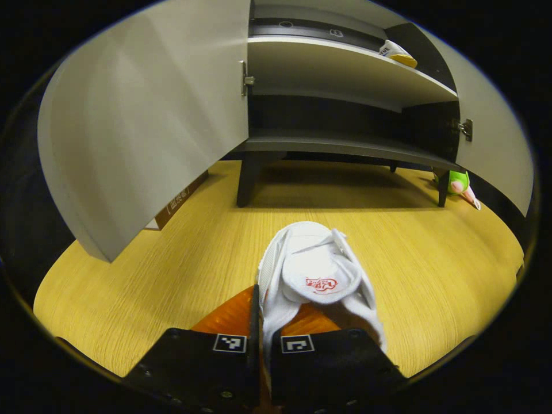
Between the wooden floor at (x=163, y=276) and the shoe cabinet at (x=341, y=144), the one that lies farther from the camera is the shoe cabinet.
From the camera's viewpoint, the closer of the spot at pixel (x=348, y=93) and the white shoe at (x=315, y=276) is the white shoe at (x=315, y=276).
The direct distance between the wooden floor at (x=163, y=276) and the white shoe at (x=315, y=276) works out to 17.8 centimetres.
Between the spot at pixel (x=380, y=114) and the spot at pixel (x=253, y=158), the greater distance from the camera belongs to the spot at pixel (x=380, y=114).
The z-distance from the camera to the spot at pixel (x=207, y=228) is 26.9 centimetres.
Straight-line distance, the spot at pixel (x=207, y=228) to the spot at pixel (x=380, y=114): 53.8 centimetres.
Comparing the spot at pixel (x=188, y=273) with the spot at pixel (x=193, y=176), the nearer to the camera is the spot at pixel (x=193, y=176).
